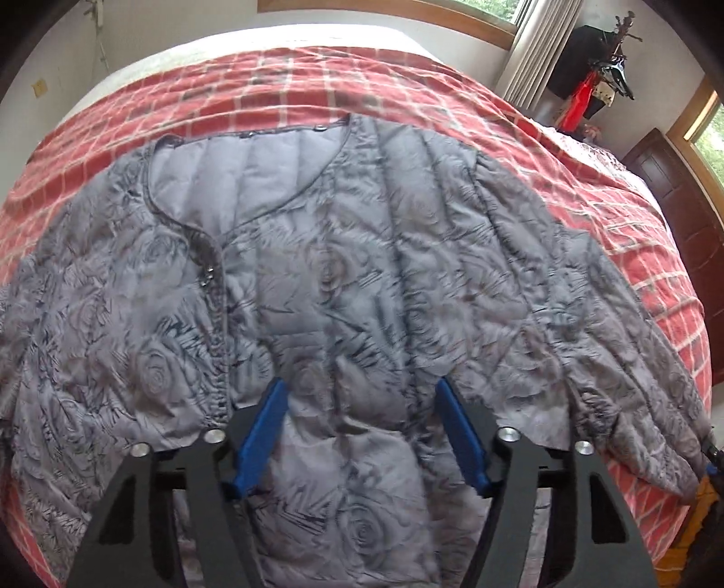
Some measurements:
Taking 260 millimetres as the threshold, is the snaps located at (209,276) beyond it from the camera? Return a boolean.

False

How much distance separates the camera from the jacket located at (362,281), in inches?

Approx. 5.4 inches

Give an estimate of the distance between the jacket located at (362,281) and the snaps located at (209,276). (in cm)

Approx. 7.9 centimetres

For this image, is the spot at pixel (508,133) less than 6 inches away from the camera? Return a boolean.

False

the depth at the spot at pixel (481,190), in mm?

Approx. 172 millimetres

